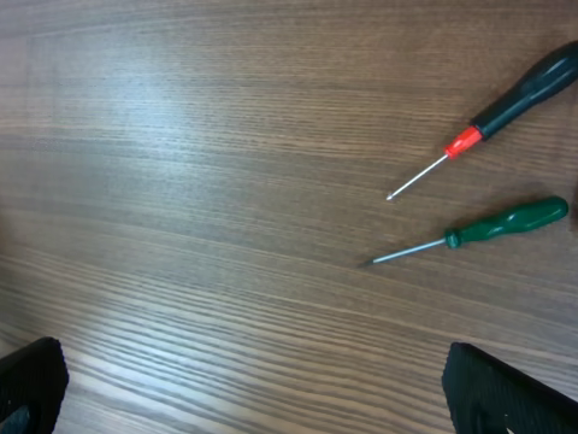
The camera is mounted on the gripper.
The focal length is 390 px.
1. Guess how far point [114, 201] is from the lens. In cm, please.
About 36.1 cm
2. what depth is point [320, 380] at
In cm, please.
About 32.0 cm
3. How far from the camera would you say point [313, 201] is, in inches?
About 12.4 in
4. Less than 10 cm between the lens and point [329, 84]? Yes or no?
No
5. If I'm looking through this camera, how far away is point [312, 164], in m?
About 0.314 m
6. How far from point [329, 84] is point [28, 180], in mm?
About 322 mm
